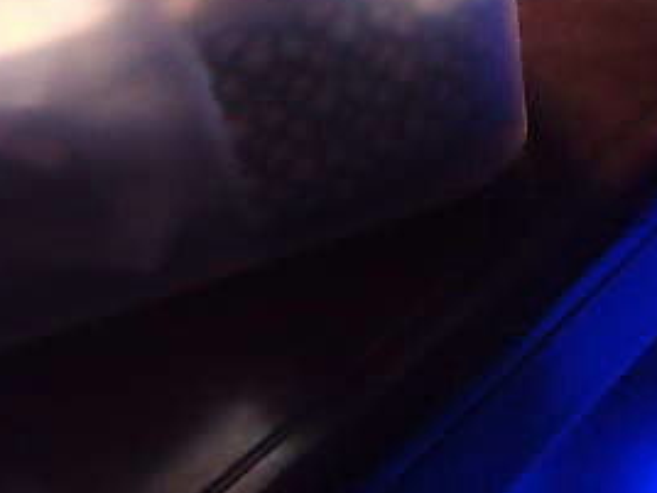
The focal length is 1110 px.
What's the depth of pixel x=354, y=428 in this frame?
23.6 cm.
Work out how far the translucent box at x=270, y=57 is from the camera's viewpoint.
24.4 cm.
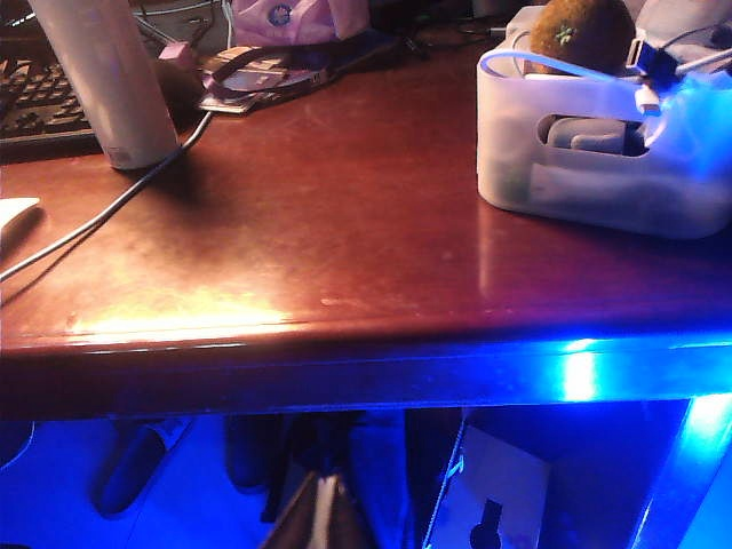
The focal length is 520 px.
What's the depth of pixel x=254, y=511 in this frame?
98.1 cm.
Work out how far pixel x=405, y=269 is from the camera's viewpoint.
30.0 cm.
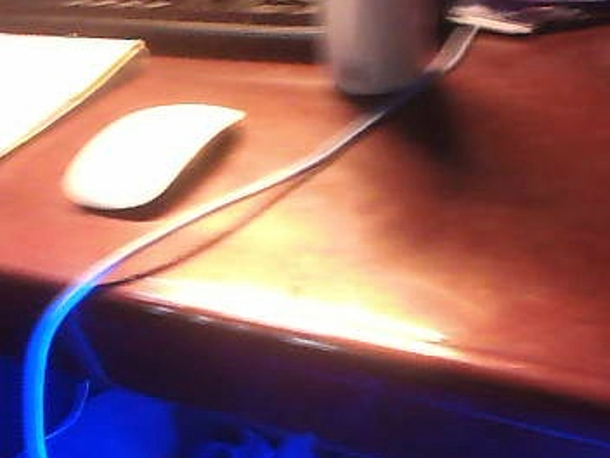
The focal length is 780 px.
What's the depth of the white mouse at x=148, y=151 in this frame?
42.9 cm.
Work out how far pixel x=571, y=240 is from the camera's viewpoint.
33.4 cm.
